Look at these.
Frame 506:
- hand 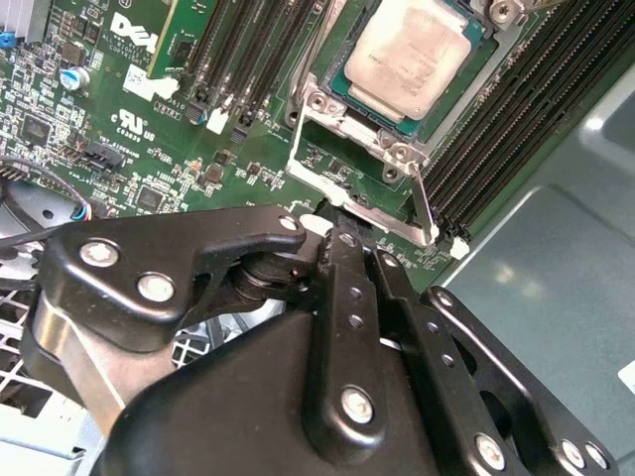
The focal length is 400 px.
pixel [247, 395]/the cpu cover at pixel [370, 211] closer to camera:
Pixel [247, 395].
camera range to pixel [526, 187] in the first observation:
201 mm.
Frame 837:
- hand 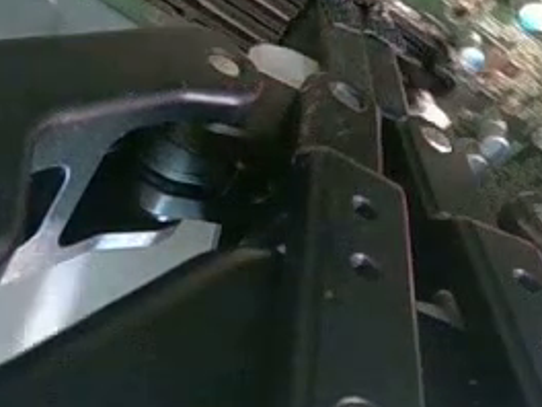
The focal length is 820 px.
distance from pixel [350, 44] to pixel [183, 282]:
68 mm.
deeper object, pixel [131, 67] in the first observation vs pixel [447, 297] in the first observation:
Pixel [131, 67] in the first observation.
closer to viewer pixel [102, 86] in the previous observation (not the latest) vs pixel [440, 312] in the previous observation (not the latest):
Pixel [440, 312] in the previous observation (not the latest).
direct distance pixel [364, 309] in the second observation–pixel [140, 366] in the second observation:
21 mm.
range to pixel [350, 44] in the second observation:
136 mm.
